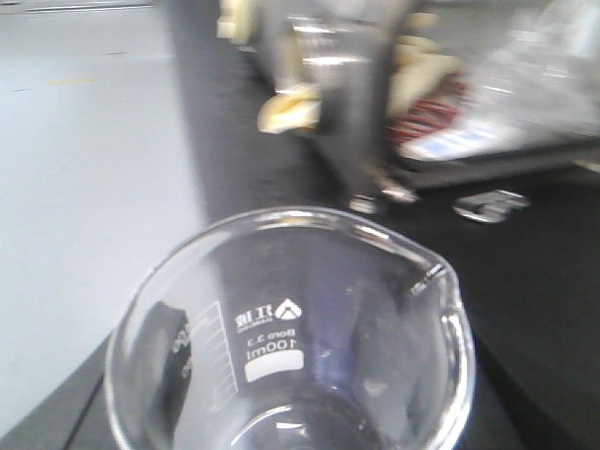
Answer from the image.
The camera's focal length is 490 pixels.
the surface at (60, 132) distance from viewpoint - 2.31 m.
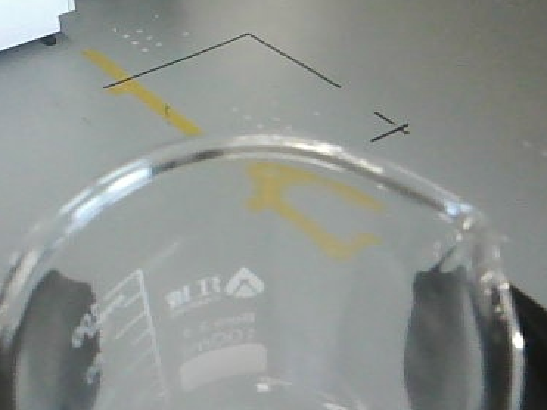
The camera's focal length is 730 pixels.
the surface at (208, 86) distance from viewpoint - 2.09 m.
